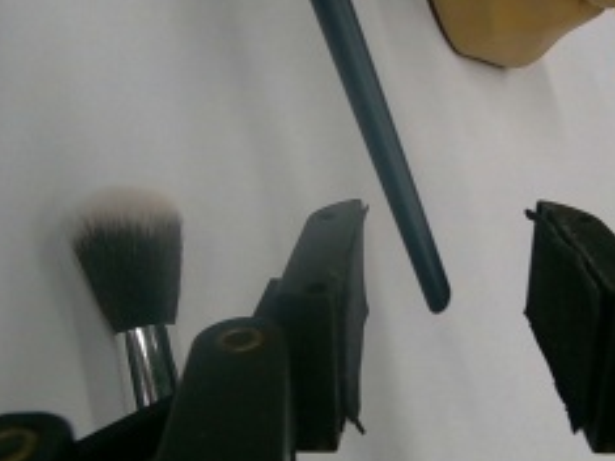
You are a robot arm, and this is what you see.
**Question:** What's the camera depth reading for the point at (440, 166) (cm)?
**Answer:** 22.7 cm

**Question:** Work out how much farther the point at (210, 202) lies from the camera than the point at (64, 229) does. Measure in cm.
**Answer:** 2.3 cm

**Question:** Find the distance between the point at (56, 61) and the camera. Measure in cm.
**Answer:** 15.3 cm

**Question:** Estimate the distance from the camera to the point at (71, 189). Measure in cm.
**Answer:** 14.4 cm

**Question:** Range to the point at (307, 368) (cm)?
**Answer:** 7.6 cm

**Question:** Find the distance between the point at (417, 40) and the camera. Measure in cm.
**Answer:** 24.6 cm

